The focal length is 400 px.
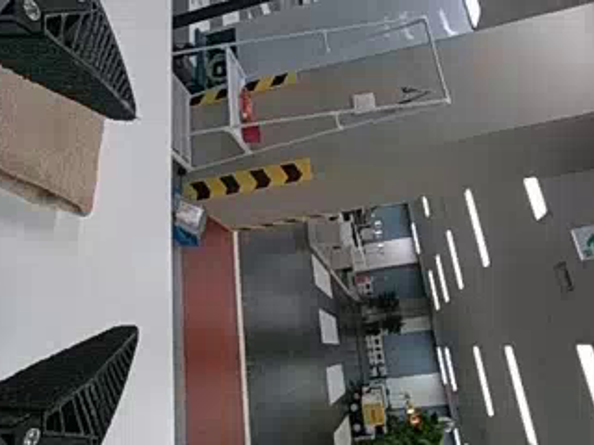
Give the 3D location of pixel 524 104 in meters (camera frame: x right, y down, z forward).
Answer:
(1.198, -0.622, 2.106)

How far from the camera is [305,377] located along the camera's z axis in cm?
498.4

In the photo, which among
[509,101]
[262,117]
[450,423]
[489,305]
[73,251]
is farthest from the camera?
[450,423]

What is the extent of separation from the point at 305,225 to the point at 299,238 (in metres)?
0.816

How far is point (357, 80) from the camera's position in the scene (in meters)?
2.413

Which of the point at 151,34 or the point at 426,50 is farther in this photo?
the point at 426,50

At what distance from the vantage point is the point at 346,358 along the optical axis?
9.463 metres

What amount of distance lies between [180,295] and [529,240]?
12.430 ft

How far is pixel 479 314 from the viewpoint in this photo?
730.3cm

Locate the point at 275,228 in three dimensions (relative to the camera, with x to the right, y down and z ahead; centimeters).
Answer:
(-25.3, 7.7, 476.7)

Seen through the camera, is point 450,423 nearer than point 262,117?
No

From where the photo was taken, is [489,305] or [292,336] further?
[489,305]

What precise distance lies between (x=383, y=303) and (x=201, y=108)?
1346.6 cm

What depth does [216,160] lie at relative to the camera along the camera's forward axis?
2.451 metres

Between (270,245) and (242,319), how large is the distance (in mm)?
1327

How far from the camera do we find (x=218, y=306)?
8.965 ft

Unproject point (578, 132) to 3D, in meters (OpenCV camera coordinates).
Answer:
(1.546, -0.495, 2.193)

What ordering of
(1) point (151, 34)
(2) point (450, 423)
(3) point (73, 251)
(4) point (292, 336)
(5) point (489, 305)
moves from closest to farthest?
(3) point (73, 251) < (1) point (151, 34) < (4) point (292, 336) < (5) point (489, 305) < (2) point (450, 423)

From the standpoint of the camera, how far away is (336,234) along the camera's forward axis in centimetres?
724.2

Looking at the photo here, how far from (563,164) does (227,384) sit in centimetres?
262.2

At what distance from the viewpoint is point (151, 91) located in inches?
23.68

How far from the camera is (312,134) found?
2364mm

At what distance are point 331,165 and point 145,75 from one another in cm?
176.3
